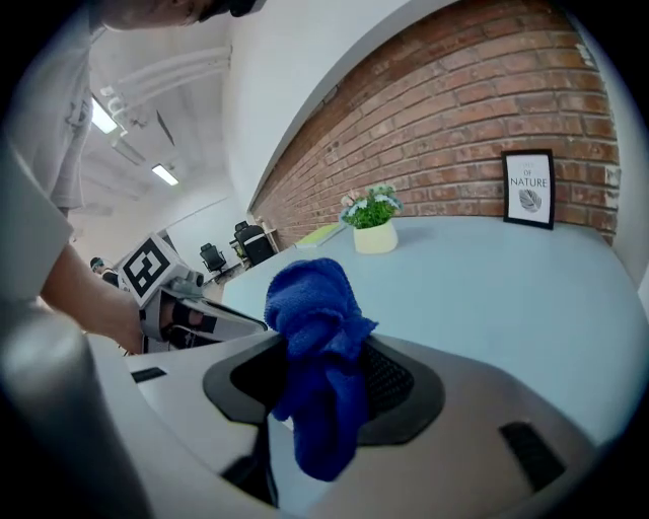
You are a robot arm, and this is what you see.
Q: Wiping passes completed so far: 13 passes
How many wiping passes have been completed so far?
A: 13 passes
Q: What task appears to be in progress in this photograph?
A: A person appears to be using a hand-held gripper to handle a piece of fabric at a table, possibly to wipe the surface.
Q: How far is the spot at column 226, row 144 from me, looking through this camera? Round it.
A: 244cm.
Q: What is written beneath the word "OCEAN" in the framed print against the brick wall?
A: The framed print does not say "OCEAN"; its visible text includes the word "NATURE".
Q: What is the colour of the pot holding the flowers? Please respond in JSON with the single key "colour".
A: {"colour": "cream"}
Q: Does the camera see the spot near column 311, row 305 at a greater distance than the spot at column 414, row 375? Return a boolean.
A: True
